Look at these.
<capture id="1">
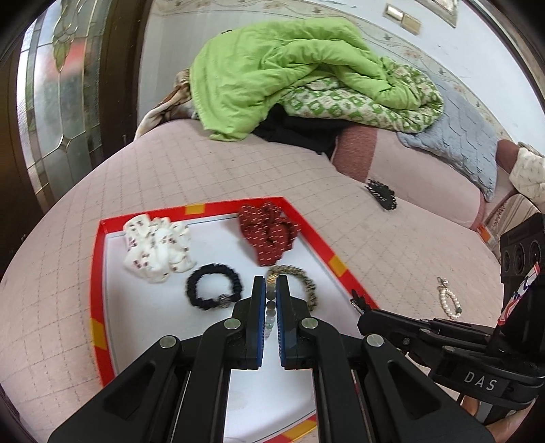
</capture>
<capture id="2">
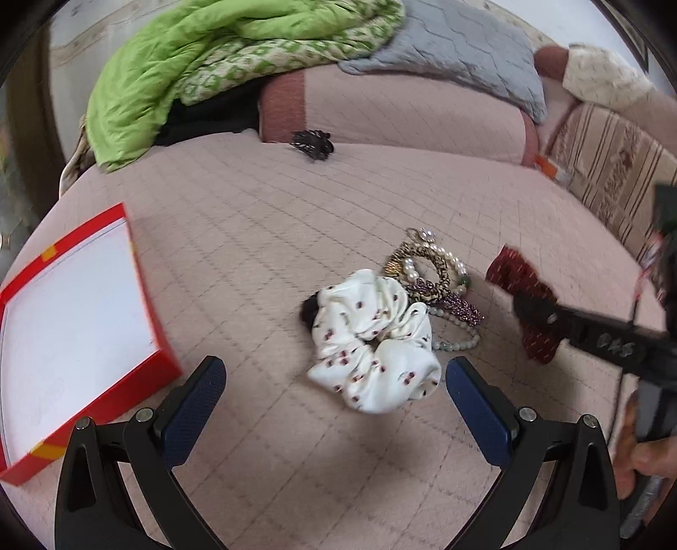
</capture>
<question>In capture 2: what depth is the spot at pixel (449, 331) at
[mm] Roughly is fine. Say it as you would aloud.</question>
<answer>One hundred eighty-nine millimetres.</answer>
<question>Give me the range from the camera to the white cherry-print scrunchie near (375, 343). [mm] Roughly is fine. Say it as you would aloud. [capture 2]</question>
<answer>One hundred forty-three millimetres.</answer>
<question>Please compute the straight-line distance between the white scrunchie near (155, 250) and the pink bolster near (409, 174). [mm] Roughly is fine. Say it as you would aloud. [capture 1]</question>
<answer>Seven hundred one millimetres.</answer>
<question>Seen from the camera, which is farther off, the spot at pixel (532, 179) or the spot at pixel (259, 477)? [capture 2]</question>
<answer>The spot at pixel (532, 179).</answer>
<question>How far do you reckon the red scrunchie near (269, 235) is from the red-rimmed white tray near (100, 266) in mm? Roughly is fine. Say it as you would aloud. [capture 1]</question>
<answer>One hundred ninety-six millimetres.</answer>
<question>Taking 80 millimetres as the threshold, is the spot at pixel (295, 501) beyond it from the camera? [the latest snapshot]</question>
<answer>Yep.</answer>
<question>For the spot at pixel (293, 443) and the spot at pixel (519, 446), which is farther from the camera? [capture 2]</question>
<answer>The spot at pixel (293, 443).</answer>
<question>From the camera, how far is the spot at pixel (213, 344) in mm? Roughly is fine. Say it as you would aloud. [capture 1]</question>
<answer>Sixty-five millimetres.</answer>
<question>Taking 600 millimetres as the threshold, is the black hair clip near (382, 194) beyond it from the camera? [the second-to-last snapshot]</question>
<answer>Nope.</answer>
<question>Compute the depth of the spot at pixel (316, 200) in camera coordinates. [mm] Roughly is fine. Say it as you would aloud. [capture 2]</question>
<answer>Three hundred two millimetres.</answer>
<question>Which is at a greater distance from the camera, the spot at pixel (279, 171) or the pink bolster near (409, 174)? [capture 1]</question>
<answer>The pink bolster near (409, 174).</answer>
